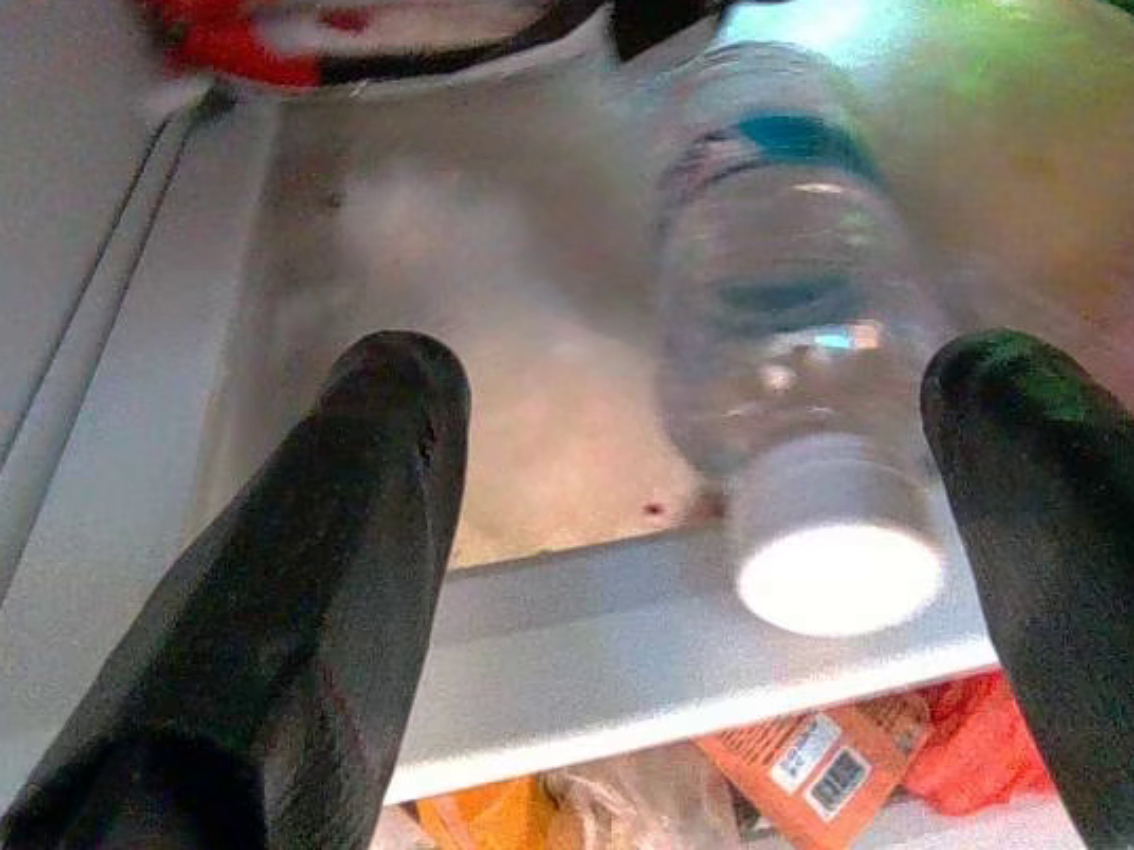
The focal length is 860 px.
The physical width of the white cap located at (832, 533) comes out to 26 mm.
